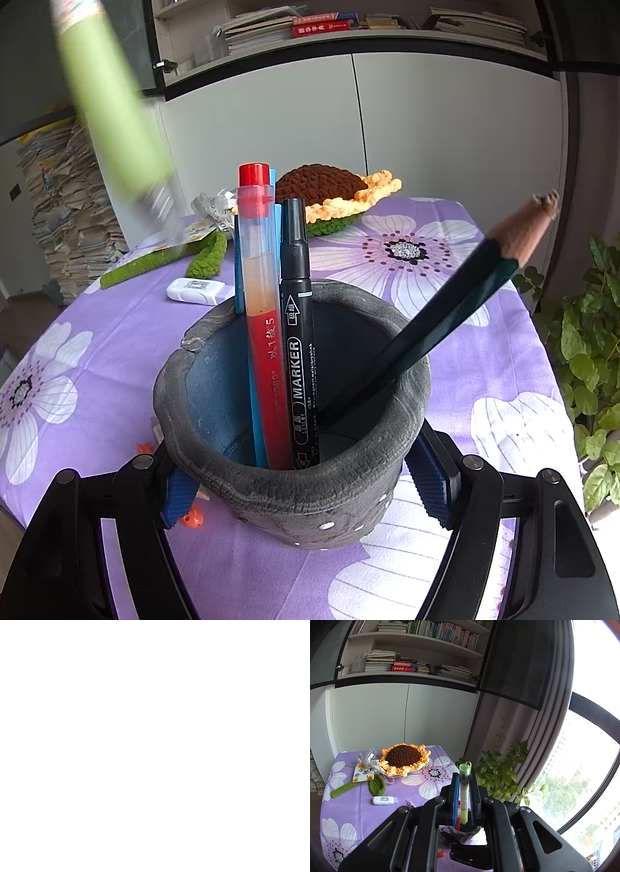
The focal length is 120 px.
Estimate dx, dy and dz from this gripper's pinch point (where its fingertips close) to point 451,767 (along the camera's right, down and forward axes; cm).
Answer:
(-6.0, 5.6, 37.5)

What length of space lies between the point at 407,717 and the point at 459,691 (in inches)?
15.76

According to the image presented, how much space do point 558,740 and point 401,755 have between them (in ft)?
2.930

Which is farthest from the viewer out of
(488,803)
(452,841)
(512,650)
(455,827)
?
(512,650)

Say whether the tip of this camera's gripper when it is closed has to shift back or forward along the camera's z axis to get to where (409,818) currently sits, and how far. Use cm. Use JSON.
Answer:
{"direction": "back", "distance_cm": 7.1}

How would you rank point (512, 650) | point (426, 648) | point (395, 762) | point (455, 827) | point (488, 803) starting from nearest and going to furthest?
point (488, 803)
point (455, 827)
point (395, 762)
point (512, 650)
point (426, 648)

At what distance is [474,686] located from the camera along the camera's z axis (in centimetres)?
84.9

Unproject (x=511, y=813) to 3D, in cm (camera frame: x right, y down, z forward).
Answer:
(3.0, 4.5, 6.6)

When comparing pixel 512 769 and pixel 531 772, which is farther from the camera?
pixel 512 769

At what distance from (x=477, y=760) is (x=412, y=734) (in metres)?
0.601

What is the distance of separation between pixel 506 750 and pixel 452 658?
0.935 meters

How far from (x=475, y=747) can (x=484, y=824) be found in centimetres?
101.3

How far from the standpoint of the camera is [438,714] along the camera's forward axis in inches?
30.81

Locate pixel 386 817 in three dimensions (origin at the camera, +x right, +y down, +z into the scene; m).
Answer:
(-0.217, 0.193, 0.226)

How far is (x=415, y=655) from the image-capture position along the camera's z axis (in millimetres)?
702

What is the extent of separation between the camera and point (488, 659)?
0.742 meters

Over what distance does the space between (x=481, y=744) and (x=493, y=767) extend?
0.379m

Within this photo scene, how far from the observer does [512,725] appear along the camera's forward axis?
0.737 m

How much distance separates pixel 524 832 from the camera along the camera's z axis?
0.155 ft

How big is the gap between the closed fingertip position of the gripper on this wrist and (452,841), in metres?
0.158

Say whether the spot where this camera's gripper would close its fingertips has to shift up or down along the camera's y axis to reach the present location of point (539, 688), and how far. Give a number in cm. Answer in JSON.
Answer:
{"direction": "up", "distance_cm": 36.0}

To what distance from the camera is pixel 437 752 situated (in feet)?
1.926

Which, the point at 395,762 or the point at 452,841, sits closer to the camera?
the point at 452,841

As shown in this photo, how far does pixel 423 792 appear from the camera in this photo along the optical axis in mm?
356

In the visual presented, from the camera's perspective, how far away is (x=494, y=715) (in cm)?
86.2

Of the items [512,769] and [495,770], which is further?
[512,769]

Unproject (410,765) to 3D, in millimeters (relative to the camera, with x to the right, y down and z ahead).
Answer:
(-187, 63, 372)
